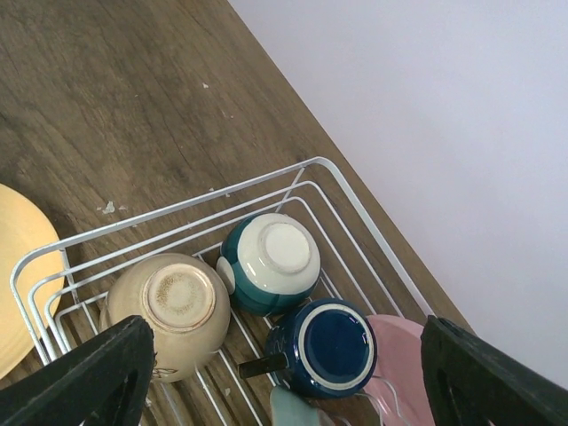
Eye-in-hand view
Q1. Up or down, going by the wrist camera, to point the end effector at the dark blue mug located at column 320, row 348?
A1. Down

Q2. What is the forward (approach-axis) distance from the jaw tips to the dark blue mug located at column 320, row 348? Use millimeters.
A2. 145 millimeters

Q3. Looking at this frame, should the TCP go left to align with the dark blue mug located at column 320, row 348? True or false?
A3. False

